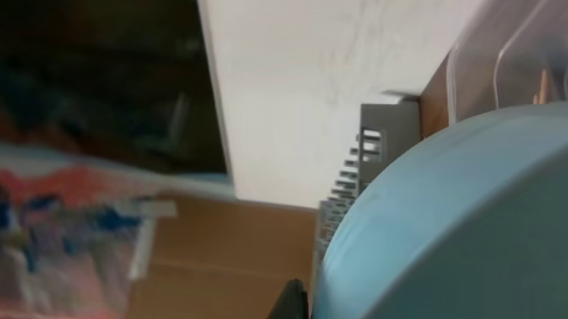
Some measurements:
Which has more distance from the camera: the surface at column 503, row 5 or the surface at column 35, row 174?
surface at column 35, row 174

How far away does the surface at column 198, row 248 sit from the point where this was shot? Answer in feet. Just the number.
4.1

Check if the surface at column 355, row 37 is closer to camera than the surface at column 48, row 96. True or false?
true

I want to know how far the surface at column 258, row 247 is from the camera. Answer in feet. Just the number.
4.0

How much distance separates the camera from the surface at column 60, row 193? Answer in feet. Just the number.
4.3

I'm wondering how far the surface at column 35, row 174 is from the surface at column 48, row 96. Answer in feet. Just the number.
0.9

